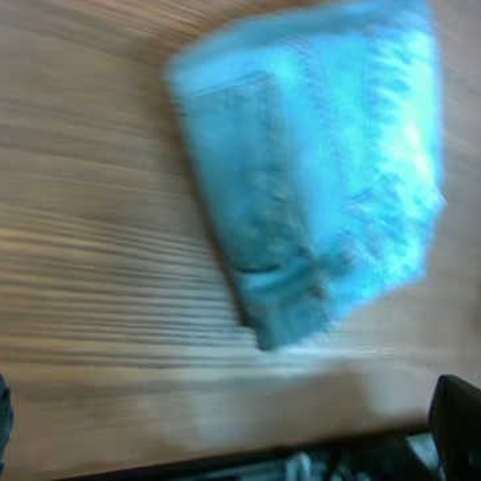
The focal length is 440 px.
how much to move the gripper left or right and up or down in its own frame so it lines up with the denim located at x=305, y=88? 4.9 centimeters right, then 4.0 centimeters up
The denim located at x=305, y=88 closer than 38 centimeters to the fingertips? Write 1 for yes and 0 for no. 1
